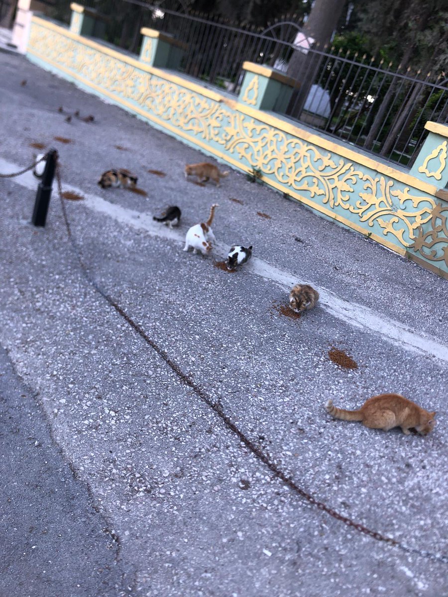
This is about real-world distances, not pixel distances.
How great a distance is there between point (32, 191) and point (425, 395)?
561 centimetres

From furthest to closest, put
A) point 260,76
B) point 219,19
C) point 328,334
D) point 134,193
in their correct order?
point 219,19 → point 260,76 → point 134,193 → point 328,334

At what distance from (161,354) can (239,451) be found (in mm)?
1224

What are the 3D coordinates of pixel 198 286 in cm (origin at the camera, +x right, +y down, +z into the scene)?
(-28, -13, 520)

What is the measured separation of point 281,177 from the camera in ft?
26.9

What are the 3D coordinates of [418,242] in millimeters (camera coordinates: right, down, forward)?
(2635, -766, 6398)

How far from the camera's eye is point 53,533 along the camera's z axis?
287cm

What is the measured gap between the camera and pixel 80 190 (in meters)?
6.88

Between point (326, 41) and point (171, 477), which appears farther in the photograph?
point (326, 41)

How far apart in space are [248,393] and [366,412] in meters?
0.92

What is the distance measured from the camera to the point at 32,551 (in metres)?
2.77

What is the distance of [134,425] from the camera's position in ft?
11.6

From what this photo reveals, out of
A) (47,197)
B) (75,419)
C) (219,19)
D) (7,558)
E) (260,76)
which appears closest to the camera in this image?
(7,558)

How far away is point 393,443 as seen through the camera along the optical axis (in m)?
3.44

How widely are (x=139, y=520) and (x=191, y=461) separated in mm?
525

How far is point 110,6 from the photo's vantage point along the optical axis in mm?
15141

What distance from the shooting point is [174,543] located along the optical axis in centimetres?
278

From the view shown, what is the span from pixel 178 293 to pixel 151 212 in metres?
2.06

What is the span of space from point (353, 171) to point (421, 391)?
4.07 metres

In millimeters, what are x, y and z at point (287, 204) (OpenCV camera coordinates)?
(1070, -1590, 7953)

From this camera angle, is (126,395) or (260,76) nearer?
(126,395)

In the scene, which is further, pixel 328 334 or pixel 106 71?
pixel 106 71

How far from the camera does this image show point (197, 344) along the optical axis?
171 inches
